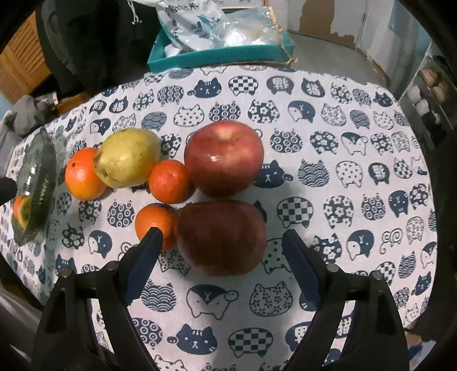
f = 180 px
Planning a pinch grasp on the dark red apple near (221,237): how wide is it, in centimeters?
6.7 centimeters
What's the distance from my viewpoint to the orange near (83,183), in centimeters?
15.4 centimeters
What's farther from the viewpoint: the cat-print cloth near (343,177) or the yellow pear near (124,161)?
the cat-print cloth
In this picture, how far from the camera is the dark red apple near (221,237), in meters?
0.112 meters
